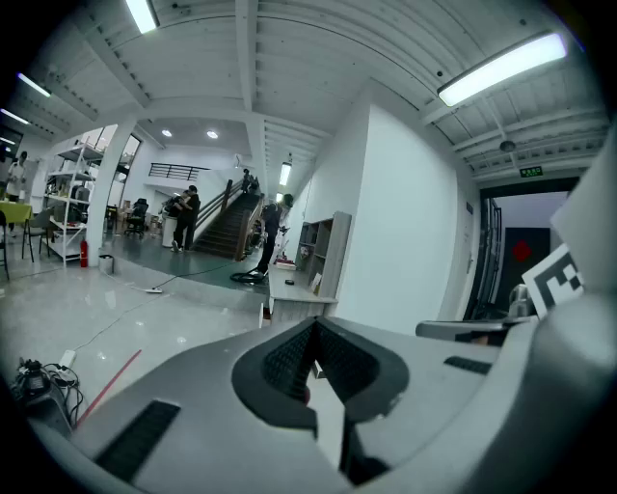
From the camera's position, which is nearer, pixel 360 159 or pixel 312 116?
pixel 360 159

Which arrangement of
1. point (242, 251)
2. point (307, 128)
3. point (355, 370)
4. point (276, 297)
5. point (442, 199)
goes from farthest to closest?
point (242, 251), point (307, 128), point (442, 199), point (276, 297), point (355, 370)

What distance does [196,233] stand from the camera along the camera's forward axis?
130.44 inches

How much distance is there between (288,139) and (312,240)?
84.48 inches

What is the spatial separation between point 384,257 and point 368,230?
245 mm

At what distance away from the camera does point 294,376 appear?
0.248 ft

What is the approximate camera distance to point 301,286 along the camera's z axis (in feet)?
3.692

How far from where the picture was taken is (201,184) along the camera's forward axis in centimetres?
320.6

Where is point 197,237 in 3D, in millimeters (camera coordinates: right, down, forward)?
(-3022, -219, 3284)

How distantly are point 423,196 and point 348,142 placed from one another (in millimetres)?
905

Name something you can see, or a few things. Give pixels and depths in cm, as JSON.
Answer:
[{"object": "desk", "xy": [293, 288], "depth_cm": 101.8}]

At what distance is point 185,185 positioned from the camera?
3.436 m

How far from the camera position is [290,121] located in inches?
66.93

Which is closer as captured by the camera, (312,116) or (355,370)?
(355,370)

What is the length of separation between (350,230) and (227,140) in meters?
4.238

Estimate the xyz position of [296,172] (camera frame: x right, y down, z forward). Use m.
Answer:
(-0.380, -1.900, 3.496)

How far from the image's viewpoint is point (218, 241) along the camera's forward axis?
11.334 feet

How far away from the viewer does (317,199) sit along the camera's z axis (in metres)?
2.020
